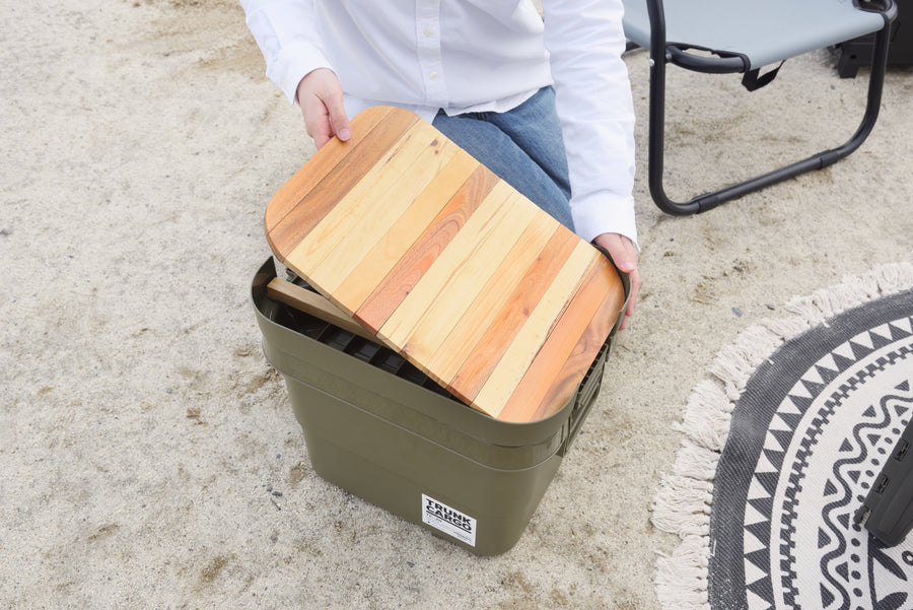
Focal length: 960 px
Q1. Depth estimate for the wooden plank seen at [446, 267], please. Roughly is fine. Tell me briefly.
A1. Maybe 1.0 meters.

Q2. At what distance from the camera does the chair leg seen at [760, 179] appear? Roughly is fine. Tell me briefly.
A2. I'd say 1.7 meters.

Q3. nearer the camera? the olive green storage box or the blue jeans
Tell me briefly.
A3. I'd say the olive green storage box.

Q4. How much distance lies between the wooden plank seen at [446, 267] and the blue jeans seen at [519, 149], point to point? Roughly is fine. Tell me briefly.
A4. Best guess: 0.3 meters.

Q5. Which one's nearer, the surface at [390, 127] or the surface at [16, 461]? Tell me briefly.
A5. It's the surface at [390, 127].

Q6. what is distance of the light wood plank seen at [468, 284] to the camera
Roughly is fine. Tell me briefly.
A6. Roughly 1.0 meters from the viewpoint.

